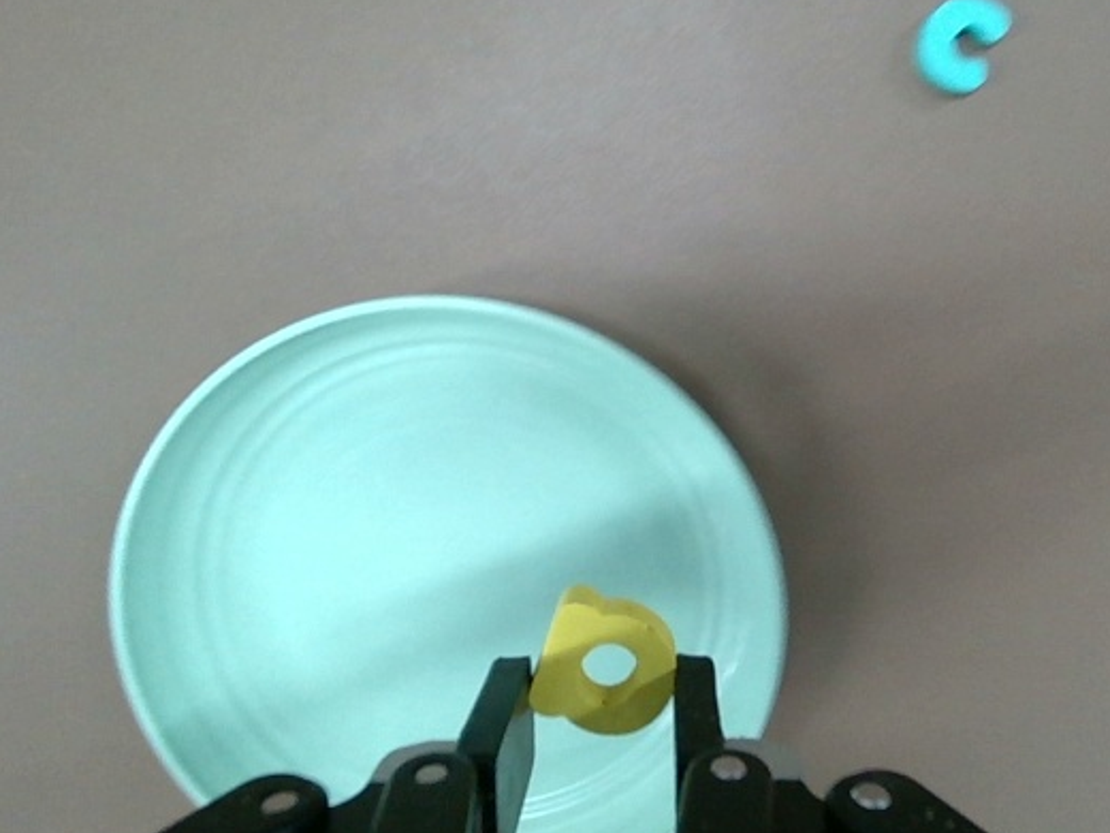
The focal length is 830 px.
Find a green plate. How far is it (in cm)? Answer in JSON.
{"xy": [361, 515], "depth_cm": 25.7}
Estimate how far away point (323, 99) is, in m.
0.238
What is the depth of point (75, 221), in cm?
24.4
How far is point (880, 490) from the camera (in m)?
0.264
